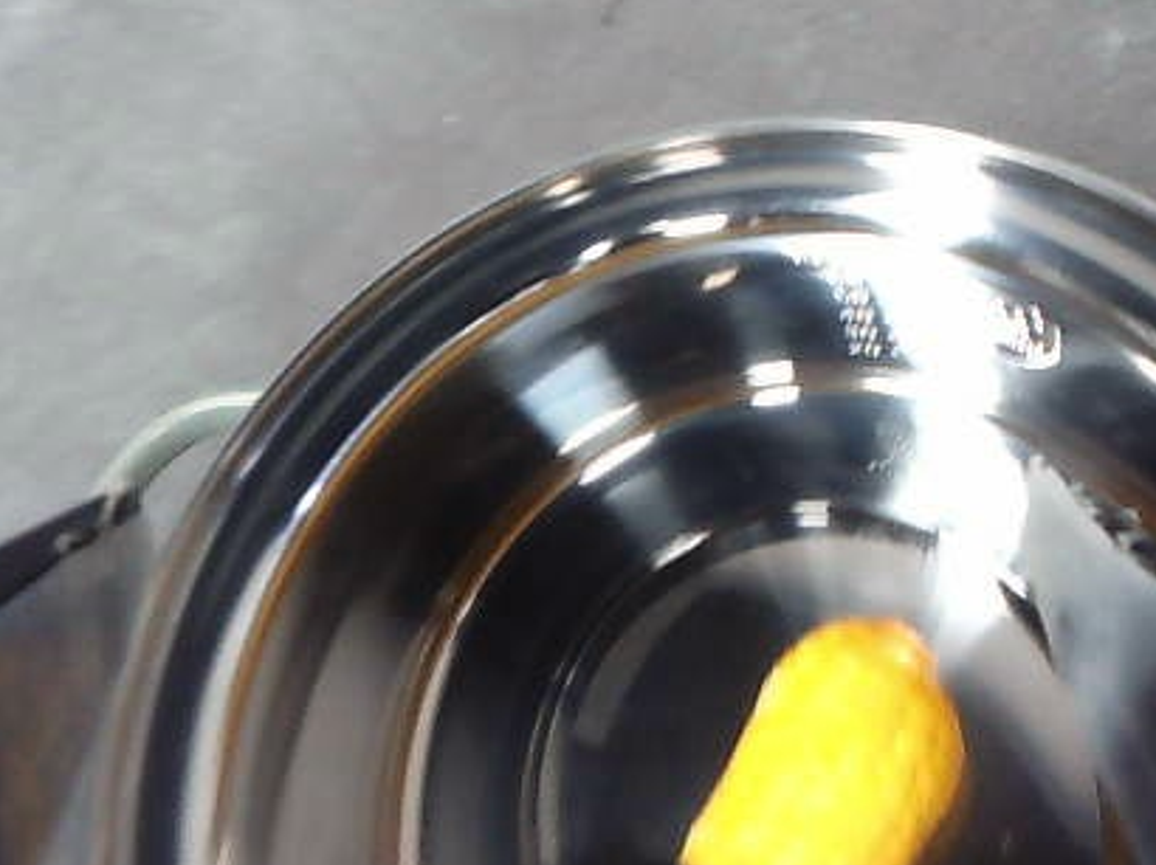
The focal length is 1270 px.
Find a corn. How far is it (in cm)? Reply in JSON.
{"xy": [827, 787], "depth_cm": 24.3}
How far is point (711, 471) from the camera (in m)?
0.319
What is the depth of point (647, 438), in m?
0.315
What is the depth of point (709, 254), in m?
0.273
